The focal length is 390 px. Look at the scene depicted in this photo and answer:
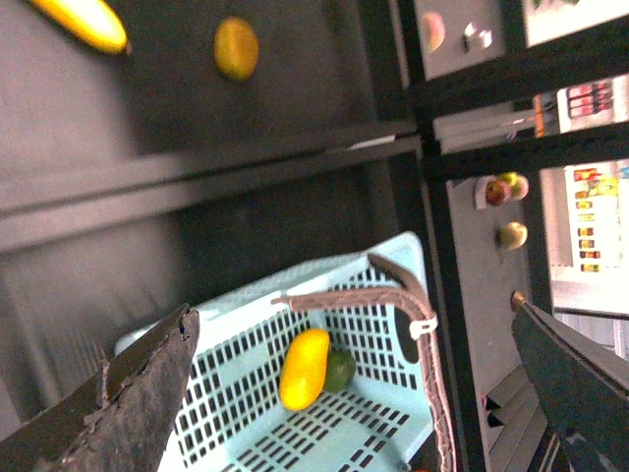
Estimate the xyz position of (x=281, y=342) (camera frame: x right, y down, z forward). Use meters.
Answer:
(-0.049, 0.152, 0.590)

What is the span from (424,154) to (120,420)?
81.1cm

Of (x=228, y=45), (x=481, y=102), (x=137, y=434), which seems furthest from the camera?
(x=481, y=102)

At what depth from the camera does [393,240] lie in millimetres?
500

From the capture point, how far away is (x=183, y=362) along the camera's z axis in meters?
0.090

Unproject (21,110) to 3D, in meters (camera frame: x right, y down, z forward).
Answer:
(-0.279, -0.125, 0.370)

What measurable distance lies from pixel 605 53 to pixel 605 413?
0.649 metres

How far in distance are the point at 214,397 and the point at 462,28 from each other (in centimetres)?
110.0

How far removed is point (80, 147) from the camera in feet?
1.329

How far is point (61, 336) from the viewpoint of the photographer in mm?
392

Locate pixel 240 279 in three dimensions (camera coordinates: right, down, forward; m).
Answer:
(-0.102, 0.053, 0.542)

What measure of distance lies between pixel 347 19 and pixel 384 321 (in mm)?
561

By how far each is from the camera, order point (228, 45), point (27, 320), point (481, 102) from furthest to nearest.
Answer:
point (481, 102), point (228, 45), point (27, 320)

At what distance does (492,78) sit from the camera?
25.35 inches

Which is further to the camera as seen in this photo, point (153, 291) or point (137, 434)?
point (153, 291)

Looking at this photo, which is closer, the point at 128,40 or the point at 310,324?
the point at 128,40

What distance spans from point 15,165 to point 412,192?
65.1cm

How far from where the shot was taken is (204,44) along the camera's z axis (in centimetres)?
51.2

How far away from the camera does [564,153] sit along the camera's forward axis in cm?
64.9

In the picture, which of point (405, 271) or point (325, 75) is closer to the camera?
point (405, 271)

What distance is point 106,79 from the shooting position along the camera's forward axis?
1.395 feet

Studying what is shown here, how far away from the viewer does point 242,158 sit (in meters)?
0.471

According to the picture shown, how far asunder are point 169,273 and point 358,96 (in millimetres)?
492
